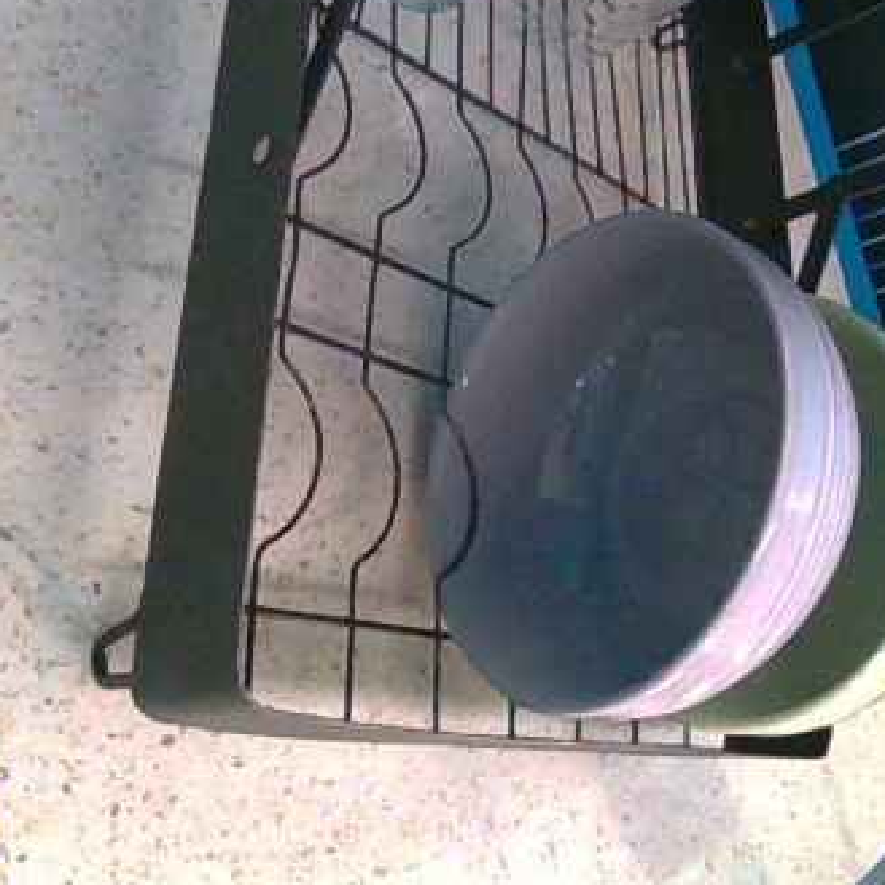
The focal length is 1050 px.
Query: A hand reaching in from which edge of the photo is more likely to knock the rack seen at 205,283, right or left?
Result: left
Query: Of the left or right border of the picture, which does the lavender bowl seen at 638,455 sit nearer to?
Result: right
